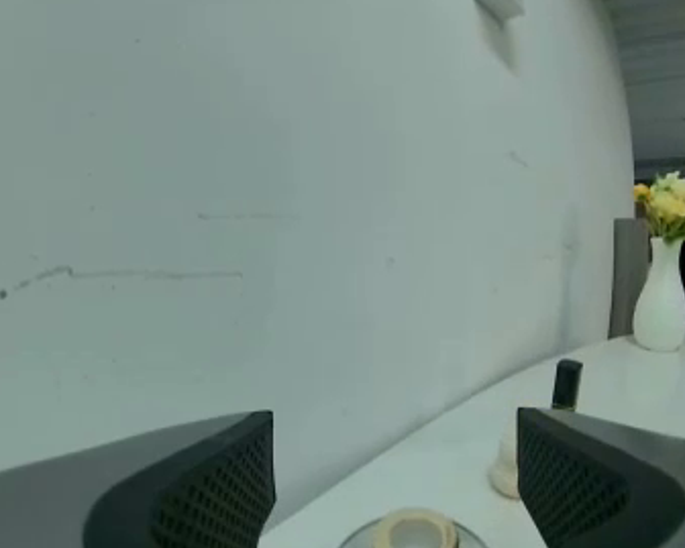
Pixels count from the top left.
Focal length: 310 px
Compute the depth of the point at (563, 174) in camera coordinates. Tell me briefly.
Relative to the camera, the point at (563, 174) sits at a depth of 20.4 inches.
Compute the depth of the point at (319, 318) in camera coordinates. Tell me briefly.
Relative to the camera, the point at (319, 318) sits at a depth of 9.2 inches.
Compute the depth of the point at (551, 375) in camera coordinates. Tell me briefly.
Relative to the camera, the point at (551, 375) sits at a depth of 14.6 inches.
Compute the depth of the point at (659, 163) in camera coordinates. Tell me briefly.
Relative to the camera, the point at (659, 163) sits at a depth of 127.9 inches.
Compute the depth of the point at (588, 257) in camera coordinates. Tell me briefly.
Relative to the camera, the point at (588, 257) sits at a depth of 26.6 inches.
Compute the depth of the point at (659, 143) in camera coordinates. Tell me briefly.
Relative to the camera, the point at (659, 143) sits at a depth of 111.0 inches.
